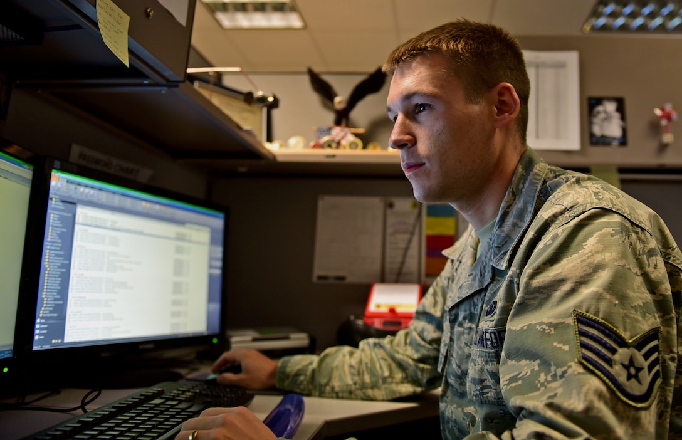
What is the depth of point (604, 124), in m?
1.228
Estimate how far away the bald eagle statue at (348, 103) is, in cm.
146.4
